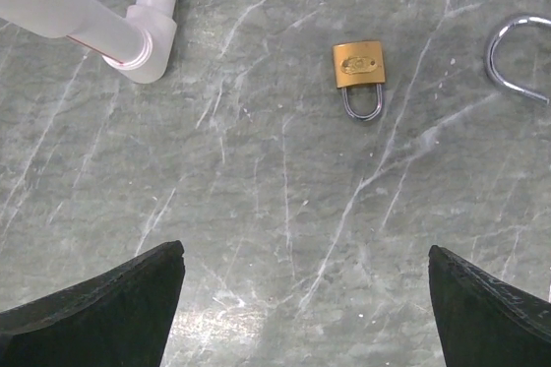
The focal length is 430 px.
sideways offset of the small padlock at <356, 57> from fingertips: right 29 millimeters
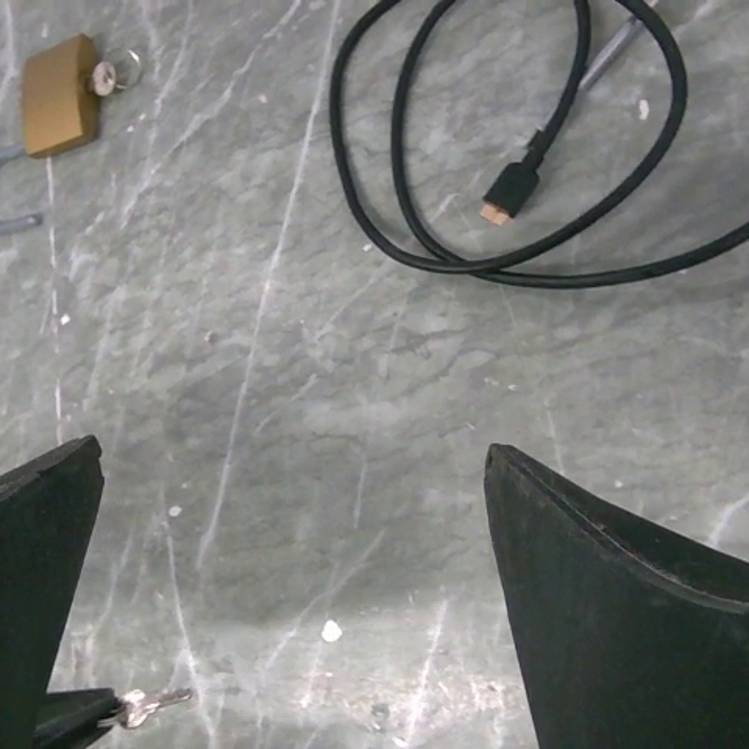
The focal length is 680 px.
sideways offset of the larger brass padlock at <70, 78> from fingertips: left 143 millimeters
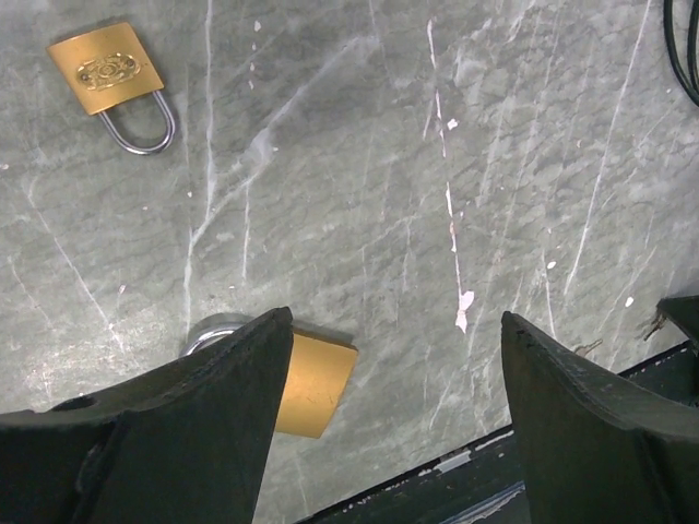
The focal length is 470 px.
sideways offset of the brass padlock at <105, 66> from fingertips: left 138 millimeters
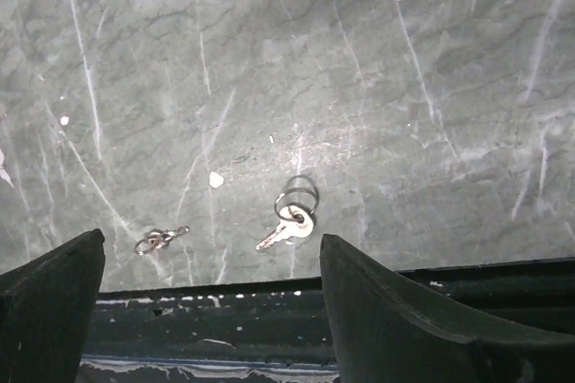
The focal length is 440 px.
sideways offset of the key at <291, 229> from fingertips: right 42 millimeters
